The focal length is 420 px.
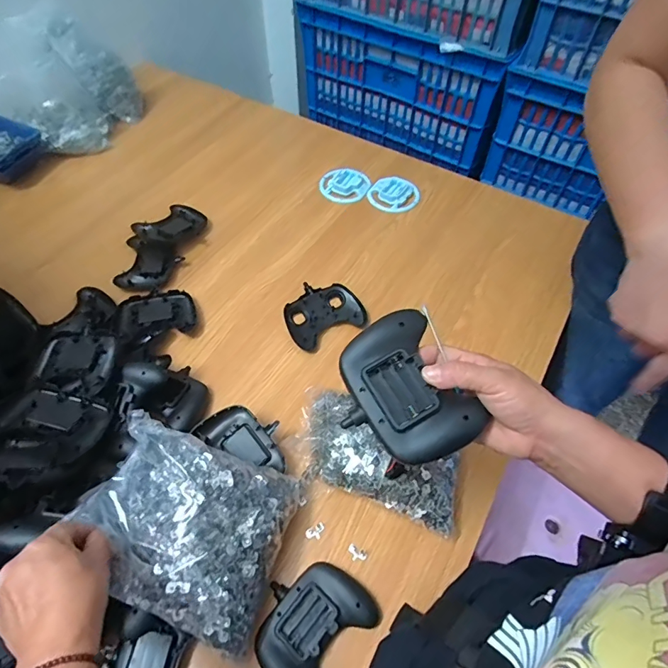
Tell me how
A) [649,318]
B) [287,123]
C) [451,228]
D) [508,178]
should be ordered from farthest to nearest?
1. [508,178]
2. [287,123]
3. [451,228]
4. [649,318]

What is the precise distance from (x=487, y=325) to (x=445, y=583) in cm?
38.0

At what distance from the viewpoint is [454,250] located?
753 millimetres

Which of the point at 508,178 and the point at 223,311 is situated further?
the point at 508,178

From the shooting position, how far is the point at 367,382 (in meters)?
0.348

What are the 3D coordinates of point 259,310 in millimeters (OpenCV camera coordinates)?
(-121, -39, 694)

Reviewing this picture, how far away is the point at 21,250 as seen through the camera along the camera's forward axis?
2.646 feet

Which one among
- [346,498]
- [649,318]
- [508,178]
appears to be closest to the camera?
[649,318]

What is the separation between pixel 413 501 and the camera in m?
0.494

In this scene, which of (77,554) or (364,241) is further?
(364,241)

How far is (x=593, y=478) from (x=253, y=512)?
0.318 meters

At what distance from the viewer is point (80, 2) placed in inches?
52.29

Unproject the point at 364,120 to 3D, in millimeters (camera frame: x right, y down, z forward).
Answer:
(91, -632, 1259)

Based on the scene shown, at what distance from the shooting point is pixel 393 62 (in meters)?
1.068

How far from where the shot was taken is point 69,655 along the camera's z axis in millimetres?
281

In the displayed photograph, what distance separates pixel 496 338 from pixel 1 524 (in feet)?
2.204

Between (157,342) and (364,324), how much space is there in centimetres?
32.1

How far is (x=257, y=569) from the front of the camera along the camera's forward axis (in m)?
0.435

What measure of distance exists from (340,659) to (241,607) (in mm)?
127

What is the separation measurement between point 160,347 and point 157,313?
6.7cm

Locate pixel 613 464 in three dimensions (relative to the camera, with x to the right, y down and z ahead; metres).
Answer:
(0.209, 0.098, 0.317)

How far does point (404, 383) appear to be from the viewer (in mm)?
351
